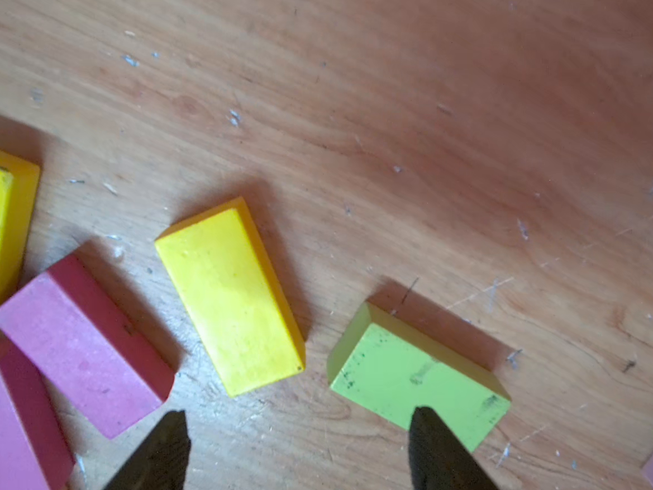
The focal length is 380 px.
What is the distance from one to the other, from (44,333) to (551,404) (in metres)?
0.195

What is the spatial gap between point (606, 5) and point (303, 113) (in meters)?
0.101

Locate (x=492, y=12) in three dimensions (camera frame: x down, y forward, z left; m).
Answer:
(-0.069, 0.120, -0.053)

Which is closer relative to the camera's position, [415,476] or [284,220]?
[415,476]

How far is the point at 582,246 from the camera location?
145 millimetres

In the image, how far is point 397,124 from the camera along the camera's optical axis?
128 mm

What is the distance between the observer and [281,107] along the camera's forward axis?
0.124m

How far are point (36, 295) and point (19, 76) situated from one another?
0.068m

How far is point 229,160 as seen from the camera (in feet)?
0.421

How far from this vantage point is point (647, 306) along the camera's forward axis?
0.154 m

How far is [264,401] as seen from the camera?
0.157 m

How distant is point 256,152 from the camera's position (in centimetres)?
12.8

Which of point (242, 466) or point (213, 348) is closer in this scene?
point (213, 348)

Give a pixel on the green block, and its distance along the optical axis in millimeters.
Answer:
[413,377], 140 millimeters

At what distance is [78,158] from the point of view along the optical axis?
124mm

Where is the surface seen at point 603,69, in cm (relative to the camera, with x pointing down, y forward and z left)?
(-5.4, 12.7, -9.1)

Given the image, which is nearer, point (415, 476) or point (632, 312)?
point (415, 476)

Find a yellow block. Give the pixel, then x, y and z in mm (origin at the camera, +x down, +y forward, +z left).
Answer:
[233,296], at (16, 127, 32)
